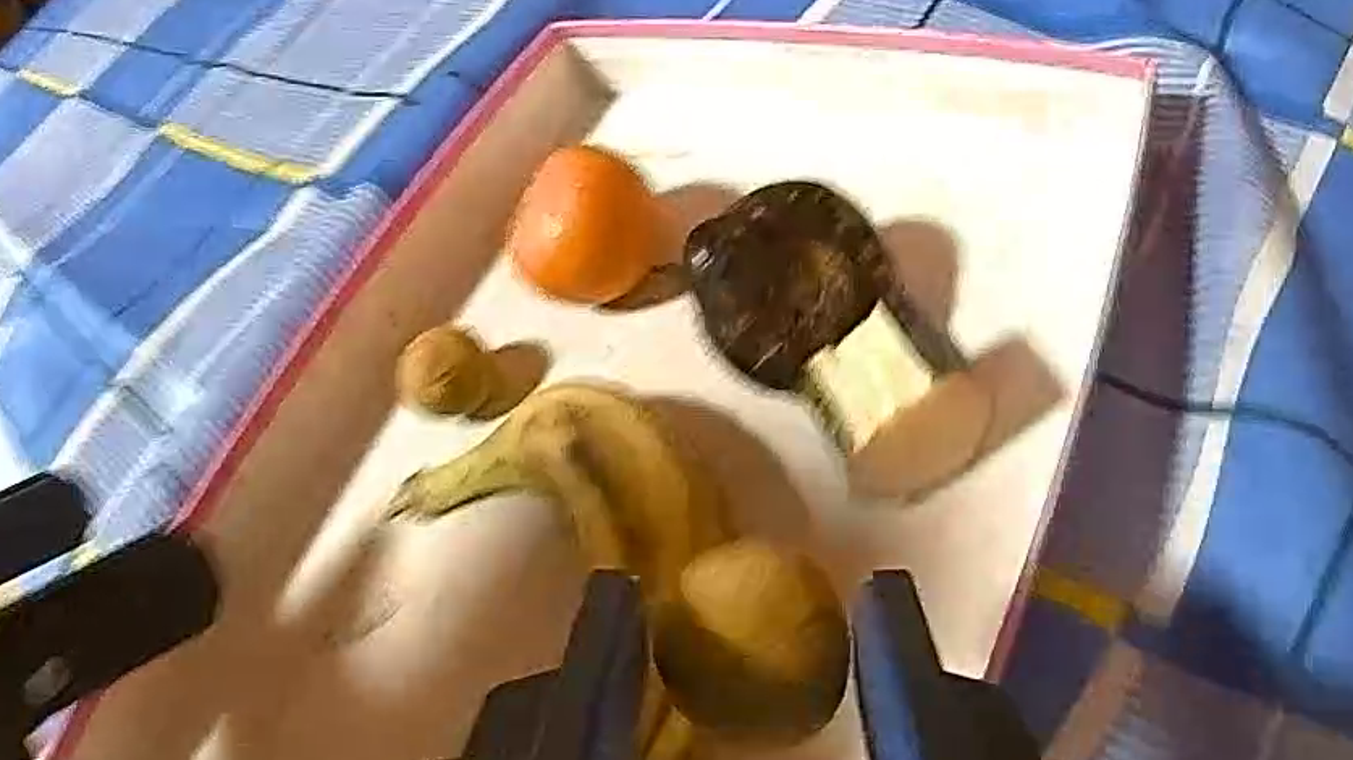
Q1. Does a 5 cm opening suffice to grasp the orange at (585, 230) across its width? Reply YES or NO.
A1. YES

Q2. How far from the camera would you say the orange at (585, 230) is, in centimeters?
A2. 23 cm

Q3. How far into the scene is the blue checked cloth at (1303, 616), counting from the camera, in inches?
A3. 6 in

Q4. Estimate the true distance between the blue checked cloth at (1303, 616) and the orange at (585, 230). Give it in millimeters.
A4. 176 mm

